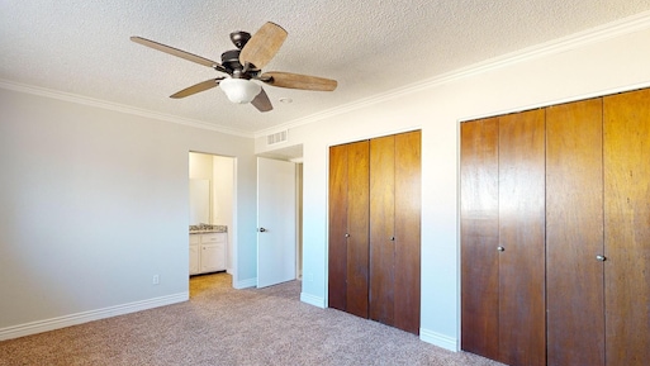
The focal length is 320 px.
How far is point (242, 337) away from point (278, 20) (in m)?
2.71

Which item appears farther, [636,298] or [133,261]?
[133,261]

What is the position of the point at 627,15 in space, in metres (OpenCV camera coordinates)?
(1.86, -1.02, 2.20)

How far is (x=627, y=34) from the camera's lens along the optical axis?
7.51 feet

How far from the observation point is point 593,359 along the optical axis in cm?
229

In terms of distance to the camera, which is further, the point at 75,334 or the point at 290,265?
the point at 290,265

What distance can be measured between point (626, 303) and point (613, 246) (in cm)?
37

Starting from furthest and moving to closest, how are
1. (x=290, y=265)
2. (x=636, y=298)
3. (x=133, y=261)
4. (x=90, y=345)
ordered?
(x=290, y=265) → (x=133, y=261) → (x=90, y=345) → (x=636, y=298)

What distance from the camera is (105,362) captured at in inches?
95.0

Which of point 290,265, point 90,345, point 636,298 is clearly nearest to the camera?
point 636,298

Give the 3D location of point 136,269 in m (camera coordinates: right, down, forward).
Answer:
(-2.29, 1.04, 3.70)

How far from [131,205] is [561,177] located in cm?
422

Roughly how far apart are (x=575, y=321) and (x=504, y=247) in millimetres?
646

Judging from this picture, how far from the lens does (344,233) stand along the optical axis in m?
3.89

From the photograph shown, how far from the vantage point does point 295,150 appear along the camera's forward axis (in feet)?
15.7

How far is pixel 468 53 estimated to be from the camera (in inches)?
104

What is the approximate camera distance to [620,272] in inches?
88.0

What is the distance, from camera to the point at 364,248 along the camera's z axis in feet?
12.1

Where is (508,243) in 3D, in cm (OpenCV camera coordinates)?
(146, 50, 269)

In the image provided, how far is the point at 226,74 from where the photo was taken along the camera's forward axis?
2090mm

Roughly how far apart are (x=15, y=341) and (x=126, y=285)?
3.42 ft

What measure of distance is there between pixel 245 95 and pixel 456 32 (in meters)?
1.49

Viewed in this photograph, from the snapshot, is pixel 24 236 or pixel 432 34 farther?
pixel 24 236
